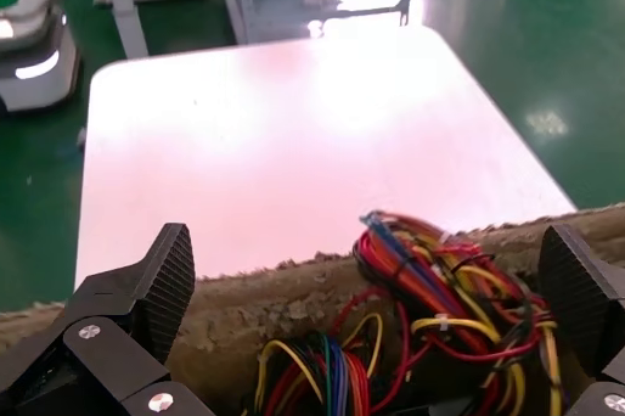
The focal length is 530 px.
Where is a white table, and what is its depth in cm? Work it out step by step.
Position in the image: (298, 140)
Opposite edges: (83, 181), (506, 118)
Apparent size = sqrt((506 - 83)^2 + (181 - 118)^2) = 428 px
True size: about 57.9 cm
Distance from the camera = focal length * true size / apparent size = 530 * 57.9 / 428 = 71.7 cm
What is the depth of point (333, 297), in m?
0.249
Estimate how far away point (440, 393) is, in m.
0.306
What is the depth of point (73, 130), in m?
1.752
